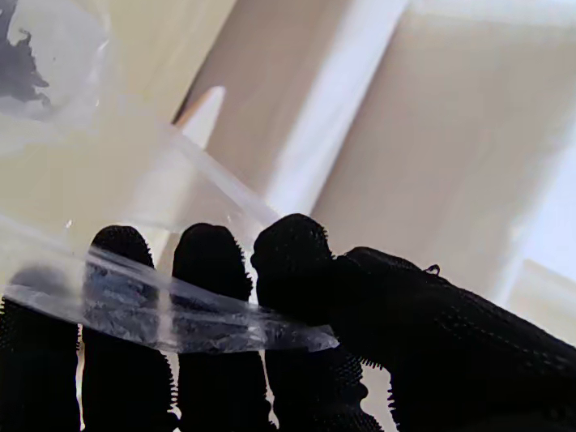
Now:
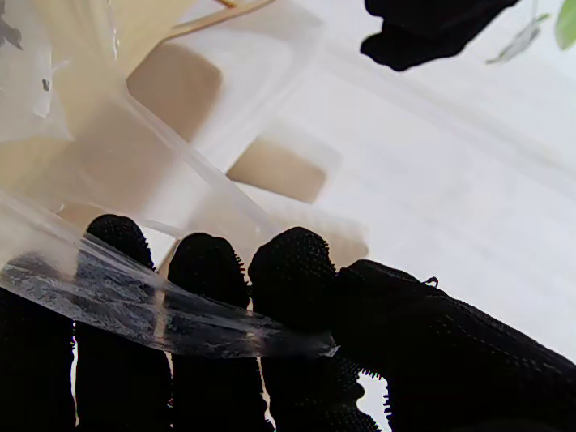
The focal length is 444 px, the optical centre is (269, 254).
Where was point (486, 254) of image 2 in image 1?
out of view
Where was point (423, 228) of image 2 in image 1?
out of view
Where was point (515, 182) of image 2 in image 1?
out of view
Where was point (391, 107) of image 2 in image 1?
out of view
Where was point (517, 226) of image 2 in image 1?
out of view
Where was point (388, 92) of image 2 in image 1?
out of view
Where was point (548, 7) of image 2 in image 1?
out of view
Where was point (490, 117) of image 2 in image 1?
out of view
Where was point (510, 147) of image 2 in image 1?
out of view
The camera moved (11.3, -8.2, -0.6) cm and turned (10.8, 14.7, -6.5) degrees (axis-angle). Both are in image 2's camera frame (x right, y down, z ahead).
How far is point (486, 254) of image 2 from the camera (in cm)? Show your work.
Same point in image 1: out of view, so can't triangulate
Estimated depth ≈ 59.1 cm
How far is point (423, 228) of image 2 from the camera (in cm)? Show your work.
Same point in image 1: out of view, so can't triangulate
Estimated depth ≈ 59.5 cm
